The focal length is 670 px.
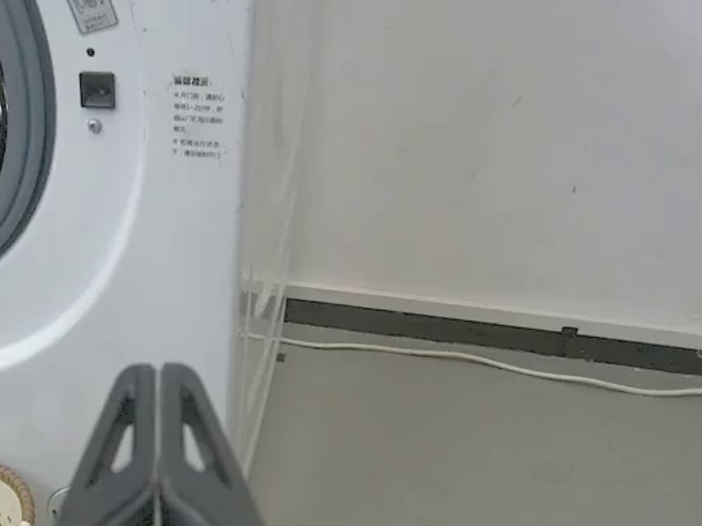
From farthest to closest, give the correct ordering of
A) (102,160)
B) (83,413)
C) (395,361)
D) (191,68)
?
(395,361), (83,413), (102,160), (191,68)

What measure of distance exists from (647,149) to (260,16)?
2.254 ft

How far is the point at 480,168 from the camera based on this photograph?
3.132 feet

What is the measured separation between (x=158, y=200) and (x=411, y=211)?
608mm

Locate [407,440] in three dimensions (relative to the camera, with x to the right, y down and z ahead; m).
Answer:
(0.070, 0.223, 0.876)

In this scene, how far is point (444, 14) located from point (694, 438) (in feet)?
1.992

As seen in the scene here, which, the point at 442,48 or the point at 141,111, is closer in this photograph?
the point at 141,111

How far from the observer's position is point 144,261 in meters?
0.426

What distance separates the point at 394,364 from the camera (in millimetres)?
1021

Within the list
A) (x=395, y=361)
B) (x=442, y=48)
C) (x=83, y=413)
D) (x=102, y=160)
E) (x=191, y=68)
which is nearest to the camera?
(x=191, y=68)

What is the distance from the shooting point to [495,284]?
1.029 metres

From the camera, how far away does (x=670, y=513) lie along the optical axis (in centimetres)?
83.3

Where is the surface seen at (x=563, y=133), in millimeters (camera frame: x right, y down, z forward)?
(243, -152, 934)

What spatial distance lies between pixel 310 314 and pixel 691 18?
56.5 cm

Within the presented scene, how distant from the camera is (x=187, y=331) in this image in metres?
0.449

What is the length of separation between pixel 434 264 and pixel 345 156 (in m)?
0.201

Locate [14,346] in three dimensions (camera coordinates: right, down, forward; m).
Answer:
(-0.260, 0.063, 0.478)

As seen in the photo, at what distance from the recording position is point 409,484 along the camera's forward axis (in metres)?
0.805

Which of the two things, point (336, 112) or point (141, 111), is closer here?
point (141, 111)

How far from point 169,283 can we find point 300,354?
59.4cm

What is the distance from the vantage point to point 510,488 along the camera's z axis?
826mm

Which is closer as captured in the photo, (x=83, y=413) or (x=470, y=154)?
(x=83, y=413)

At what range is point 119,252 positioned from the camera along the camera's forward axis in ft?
1.404
